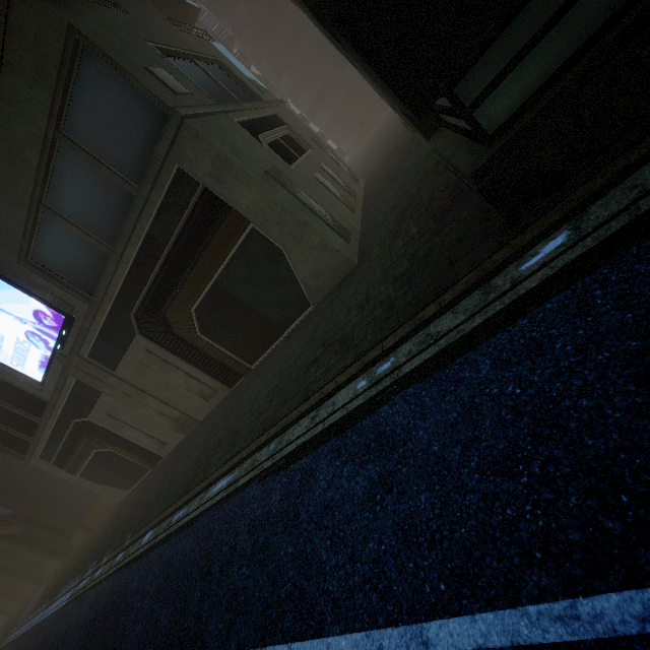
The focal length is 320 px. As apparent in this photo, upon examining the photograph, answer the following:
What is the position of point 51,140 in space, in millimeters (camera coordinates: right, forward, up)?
(-7652, 9086, 5153)

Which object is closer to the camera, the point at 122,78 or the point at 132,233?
the point at 122,78

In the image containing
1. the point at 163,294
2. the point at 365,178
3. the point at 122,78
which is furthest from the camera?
the point at 365,178

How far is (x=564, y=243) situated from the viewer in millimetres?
3803

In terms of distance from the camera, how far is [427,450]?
142 inches

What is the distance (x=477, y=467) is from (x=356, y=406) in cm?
247

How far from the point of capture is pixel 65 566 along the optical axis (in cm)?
2594

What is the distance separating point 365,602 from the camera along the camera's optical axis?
10.2 feet

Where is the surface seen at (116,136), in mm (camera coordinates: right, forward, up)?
(-5800, 9031, 5235)

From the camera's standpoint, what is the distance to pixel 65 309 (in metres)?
12.6

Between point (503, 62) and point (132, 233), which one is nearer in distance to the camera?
point (503, 62)

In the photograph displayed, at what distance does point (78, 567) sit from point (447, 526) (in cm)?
2646

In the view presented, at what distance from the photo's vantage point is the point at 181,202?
9.77 m

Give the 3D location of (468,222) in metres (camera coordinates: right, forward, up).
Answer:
(2.60, 5.88, 1.85)

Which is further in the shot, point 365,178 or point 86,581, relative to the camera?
point 365,178

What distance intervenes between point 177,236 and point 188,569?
8904 mm

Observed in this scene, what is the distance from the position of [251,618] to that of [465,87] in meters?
7.48

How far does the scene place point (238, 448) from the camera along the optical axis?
8.77 meters

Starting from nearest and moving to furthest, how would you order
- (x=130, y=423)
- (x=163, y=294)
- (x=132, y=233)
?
(x=132, y=233)
(x=163, y=294)
(x=130, y=423)

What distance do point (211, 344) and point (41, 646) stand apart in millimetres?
16126

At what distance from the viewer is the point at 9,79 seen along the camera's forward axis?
8336mm

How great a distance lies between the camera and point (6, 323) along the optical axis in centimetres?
1324

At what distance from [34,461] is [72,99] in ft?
71.9
